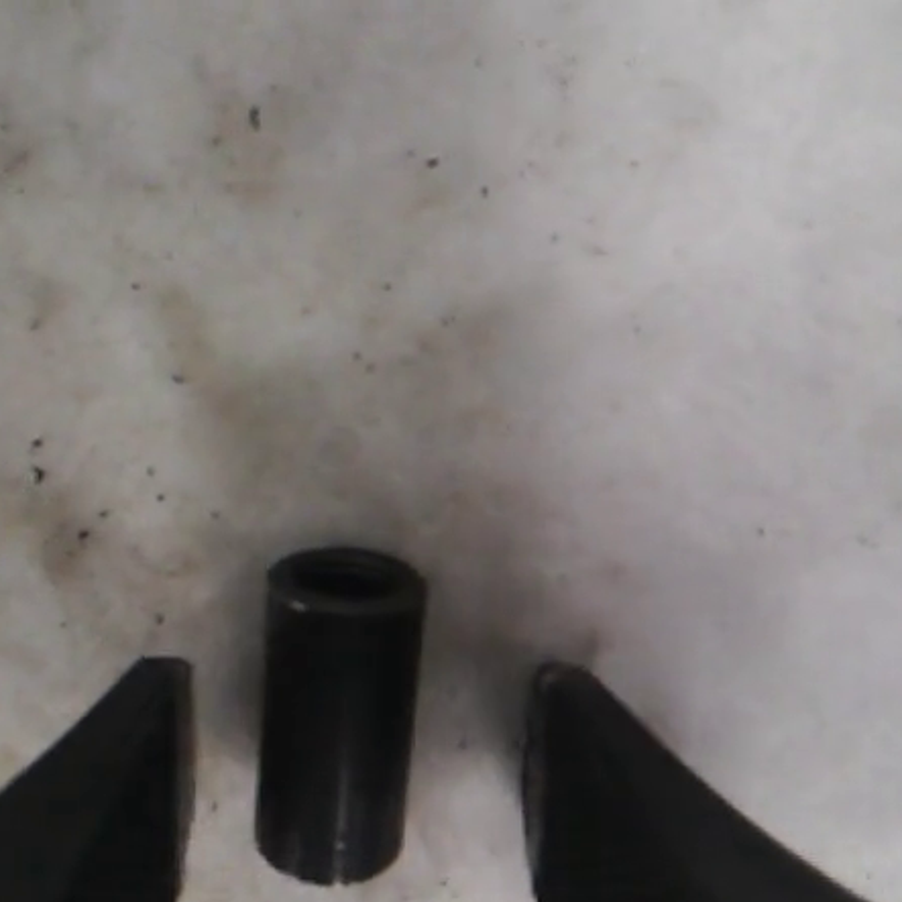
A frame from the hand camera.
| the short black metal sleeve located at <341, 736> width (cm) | 1.7 |
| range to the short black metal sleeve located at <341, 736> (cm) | 11.1 |
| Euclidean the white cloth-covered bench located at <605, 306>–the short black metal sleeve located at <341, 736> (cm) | 5.6 |
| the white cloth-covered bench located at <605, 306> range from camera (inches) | 4.4 |
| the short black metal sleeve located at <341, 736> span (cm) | 3.9 |
